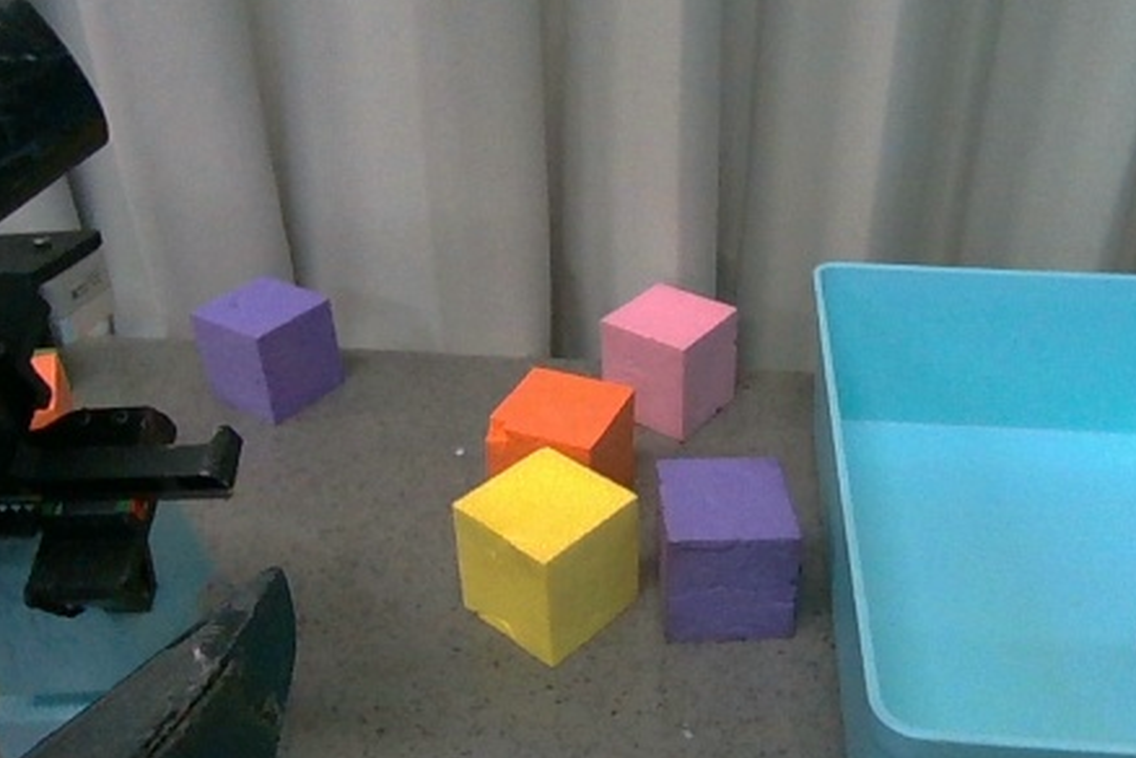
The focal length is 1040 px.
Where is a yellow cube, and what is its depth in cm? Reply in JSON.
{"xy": [545, 533], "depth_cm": 43.9}
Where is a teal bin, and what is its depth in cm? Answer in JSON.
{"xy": [1041, 442], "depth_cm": 60.2}
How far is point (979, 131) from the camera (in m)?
0.646
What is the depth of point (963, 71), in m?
0.625
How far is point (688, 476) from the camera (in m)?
0.472
